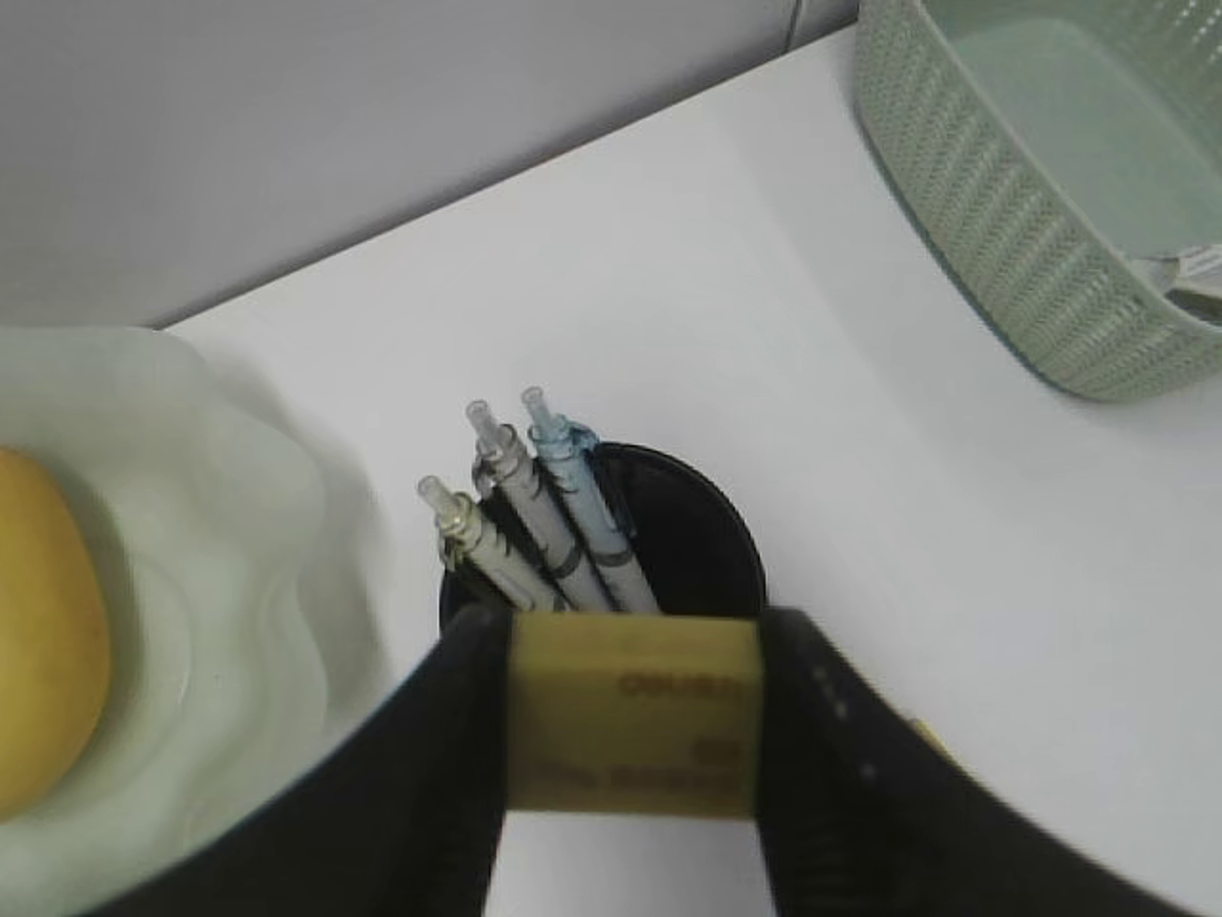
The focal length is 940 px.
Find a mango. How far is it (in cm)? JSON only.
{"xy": [52, 616], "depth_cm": 28.9}
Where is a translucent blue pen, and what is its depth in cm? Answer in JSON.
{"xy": [562, 444], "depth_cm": 23.3}
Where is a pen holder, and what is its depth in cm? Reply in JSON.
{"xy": [690, 535], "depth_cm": 26.0}
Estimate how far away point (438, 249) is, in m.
0.380
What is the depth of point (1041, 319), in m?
0.329
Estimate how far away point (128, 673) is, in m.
0.318
